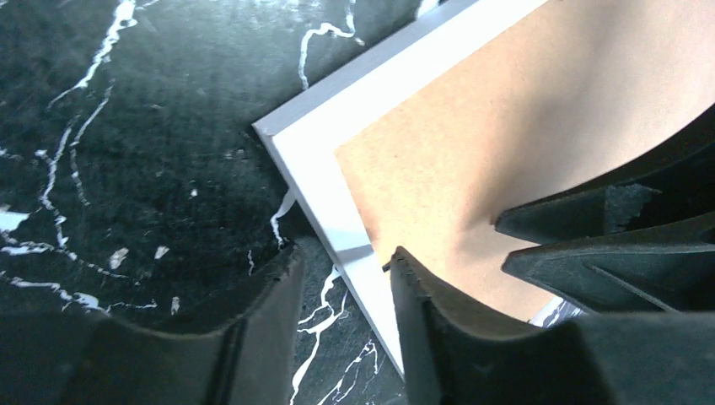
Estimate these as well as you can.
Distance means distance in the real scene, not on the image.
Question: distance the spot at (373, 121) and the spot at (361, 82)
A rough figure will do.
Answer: Roughly 2 cm in a straight line.

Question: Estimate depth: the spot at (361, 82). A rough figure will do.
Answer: The camera is 11 cm from the spot at (361, 82).

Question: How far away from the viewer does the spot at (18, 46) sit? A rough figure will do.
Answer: It's roughly 8 cm from the lens.

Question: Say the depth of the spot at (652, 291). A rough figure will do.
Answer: It's roughly 17 cm from the lens.

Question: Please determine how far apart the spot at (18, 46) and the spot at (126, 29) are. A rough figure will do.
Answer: It comes to 2 cm.

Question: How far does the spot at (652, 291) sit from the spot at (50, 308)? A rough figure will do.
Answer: It's about 24 cm.

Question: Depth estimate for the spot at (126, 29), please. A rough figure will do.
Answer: 9 cm or so.

